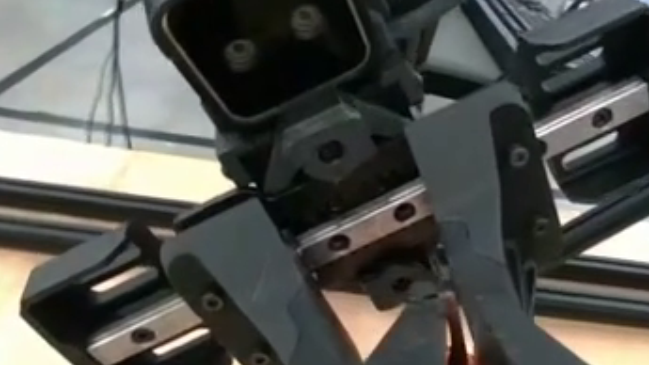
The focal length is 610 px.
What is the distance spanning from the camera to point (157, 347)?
0.180 m

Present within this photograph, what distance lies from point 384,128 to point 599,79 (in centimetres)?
6.2

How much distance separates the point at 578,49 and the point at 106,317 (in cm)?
15.0

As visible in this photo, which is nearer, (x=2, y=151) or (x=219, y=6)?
(x=219, y=6)

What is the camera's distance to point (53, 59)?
9.778 feet

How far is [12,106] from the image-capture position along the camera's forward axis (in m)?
2.553

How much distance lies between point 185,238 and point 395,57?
73 mm

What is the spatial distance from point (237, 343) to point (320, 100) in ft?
0.221

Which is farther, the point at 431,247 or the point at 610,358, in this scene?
the point at 610,358

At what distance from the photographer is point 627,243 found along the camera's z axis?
1.923 feet

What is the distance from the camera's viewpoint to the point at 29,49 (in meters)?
3.038

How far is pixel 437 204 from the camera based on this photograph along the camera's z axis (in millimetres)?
137

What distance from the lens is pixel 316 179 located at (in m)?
0.167

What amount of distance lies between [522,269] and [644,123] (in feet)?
0.195

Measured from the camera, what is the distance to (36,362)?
0.428 m

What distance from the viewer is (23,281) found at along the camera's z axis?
494mm

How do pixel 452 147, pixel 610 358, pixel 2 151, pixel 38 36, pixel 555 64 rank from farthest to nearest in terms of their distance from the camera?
pixel 38 36, pixel 2 151, pixel 610 358, pixel 555 64, pixel 452 147

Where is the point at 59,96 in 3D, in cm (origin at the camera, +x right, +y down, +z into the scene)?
(-106.8, -34.5, 265.6)

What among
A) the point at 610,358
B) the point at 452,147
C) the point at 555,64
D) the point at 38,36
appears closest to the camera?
the point at 452,147

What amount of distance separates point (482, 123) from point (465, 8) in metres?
0.947

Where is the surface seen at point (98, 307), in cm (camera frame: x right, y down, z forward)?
(-6.2, 3.5, 17.6)

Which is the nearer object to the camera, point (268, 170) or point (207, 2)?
point (207, 2)

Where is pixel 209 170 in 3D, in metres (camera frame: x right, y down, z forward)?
(-0.115, -0.012, 0.651)
